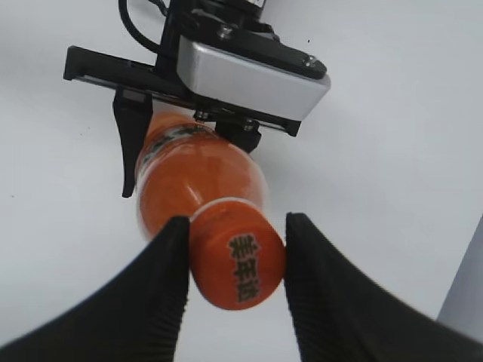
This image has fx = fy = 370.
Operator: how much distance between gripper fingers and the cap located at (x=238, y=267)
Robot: 1.0 cm.
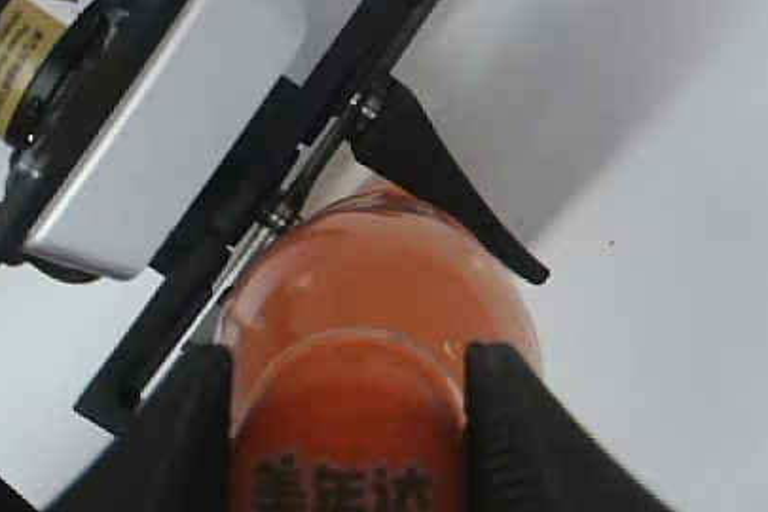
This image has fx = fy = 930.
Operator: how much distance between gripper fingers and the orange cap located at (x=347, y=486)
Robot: 1.2 cm.
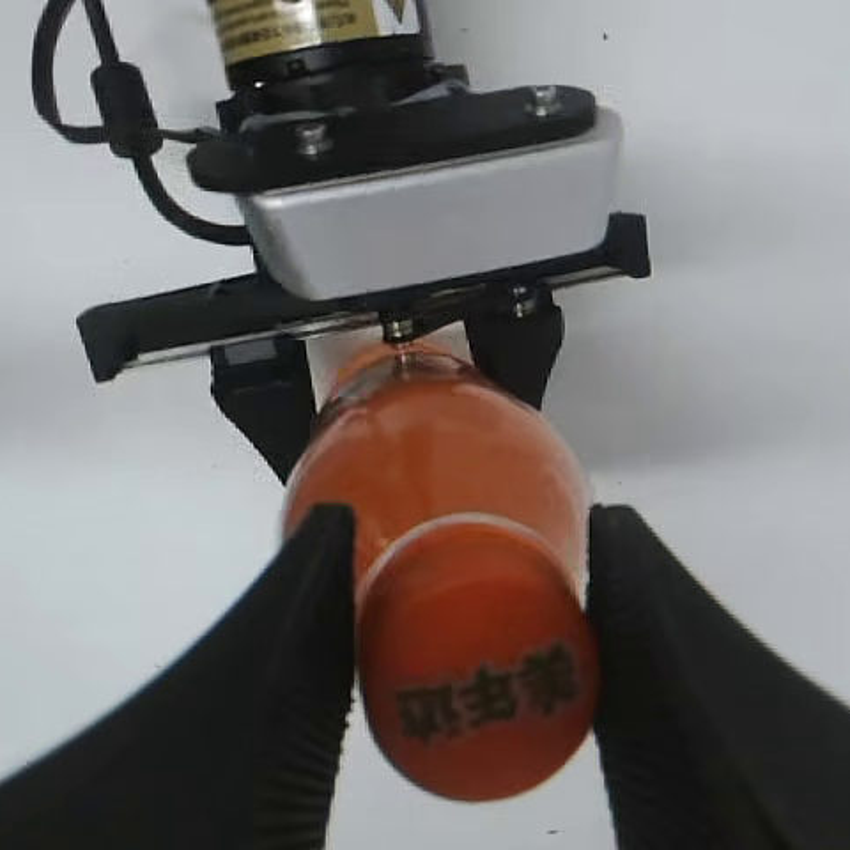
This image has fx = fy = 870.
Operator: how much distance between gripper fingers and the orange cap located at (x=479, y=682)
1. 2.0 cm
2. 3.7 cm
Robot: 1
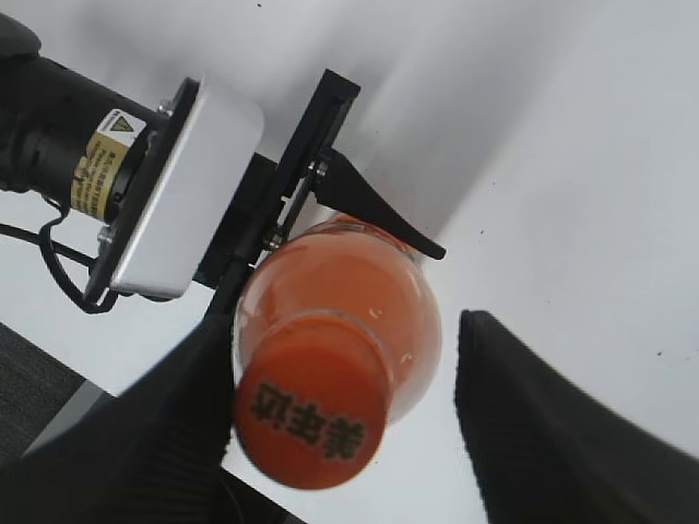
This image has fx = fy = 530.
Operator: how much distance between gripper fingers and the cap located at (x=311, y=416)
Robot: 2.2 cm.
